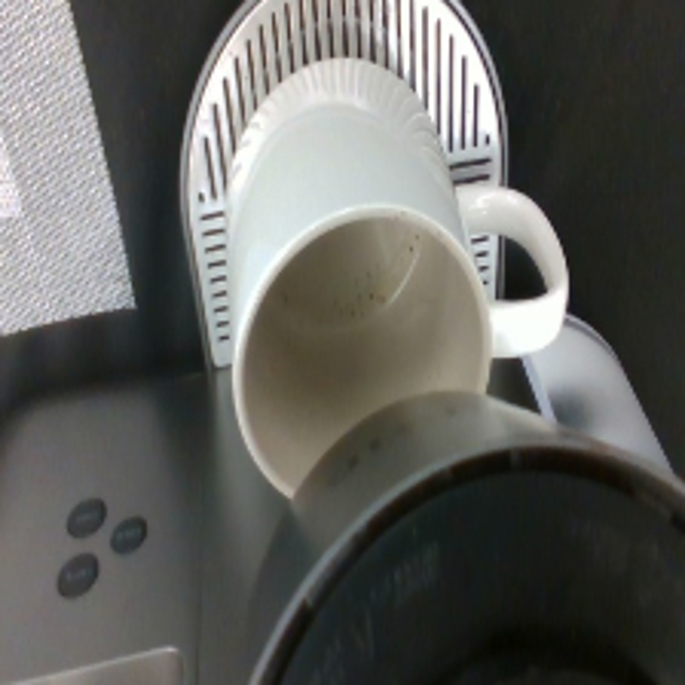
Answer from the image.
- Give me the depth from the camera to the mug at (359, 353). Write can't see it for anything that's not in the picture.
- Approximately 35.1 cm
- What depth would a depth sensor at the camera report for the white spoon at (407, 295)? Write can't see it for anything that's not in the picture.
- can't see it
